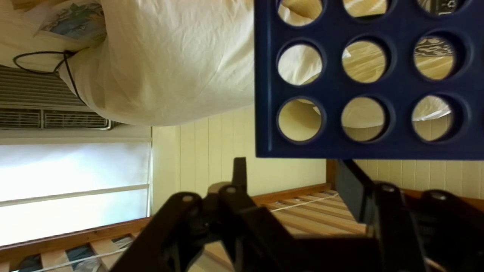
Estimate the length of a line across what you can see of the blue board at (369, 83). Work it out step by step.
Physical size ≈ 7.2 cm
Edges: (369, 21), (369, 158)
Size in pixels = 158 - 21 = 137 px
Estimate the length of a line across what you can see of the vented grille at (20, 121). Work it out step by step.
Physical size ≈ 6.1 cm
Edges: (20, 110), (20, 128)
Size in pixels = 128 - 110 = 18 px
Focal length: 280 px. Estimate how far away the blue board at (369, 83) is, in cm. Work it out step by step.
Distance from the camera = focal length * physical size / size in pixels = 280 * 7.2 / 137 = 14.7 cm
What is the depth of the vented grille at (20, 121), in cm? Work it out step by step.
Distance from the camera = focal length * physical size / size in pixels = 280 * 6.1 / 18 = 94.9 cm
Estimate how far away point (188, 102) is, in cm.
46.6
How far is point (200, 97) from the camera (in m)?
0.458
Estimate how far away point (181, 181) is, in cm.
130.0
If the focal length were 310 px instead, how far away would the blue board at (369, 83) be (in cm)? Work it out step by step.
Distance from the camera = focal length * physical size / size in pixels = 310 * 7.2 / 137 = 16.3 cm
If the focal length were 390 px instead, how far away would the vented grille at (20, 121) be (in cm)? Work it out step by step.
Distance from the camera = focal length * physical size / size in pixels = 390 * 6.1 / 18 = 132.2 cm
